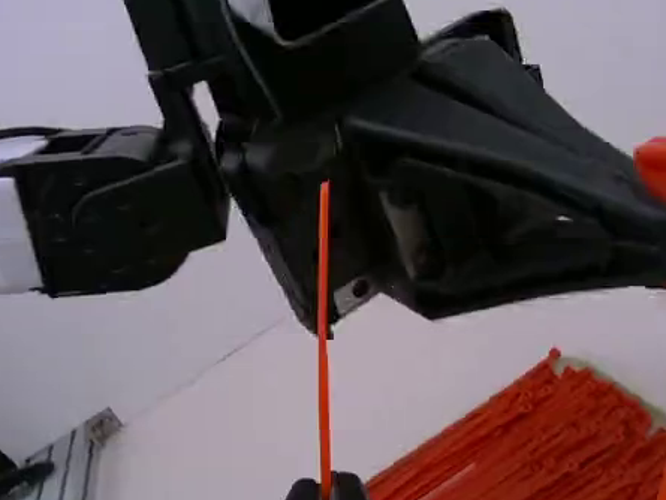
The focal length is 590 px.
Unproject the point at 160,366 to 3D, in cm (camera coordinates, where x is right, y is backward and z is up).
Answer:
(-25.7, -86.2, -17.3)

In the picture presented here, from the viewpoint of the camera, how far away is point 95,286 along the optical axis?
9.27 inches

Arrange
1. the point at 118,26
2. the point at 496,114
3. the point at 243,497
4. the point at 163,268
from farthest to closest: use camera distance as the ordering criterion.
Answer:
the point at 118,26
the point at 243,497
the point at 163,268
the point at 496,114

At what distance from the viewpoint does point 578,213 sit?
120mm

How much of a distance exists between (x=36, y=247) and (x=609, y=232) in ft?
0.672

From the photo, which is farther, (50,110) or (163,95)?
(50,110)

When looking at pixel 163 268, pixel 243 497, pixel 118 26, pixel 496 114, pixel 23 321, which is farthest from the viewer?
pixel 23 321

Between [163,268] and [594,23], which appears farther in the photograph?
[594,23]

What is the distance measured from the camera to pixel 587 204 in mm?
117

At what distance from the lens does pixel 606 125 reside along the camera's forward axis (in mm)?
558

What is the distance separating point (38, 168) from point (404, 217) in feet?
0.475

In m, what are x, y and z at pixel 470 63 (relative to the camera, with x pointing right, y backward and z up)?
(0.035, -0.153, 0.047)

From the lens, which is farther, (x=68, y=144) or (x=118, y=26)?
(x=118, y=26)

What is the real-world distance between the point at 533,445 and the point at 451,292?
0.363m

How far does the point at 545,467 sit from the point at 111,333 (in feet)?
2.032

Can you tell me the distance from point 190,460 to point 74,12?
0.558 meters

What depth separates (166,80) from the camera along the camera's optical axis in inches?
8.51

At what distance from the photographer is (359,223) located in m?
0.172

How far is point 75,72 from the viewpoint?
730mm

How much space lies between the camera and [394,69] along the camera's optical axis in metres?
0.161

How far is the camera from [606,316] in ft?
1.861

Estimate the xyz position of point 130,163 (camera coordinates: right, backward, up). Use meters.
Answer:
(-0.076, -0.221, 0.032)

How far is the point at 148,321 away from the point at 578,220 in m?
0.794
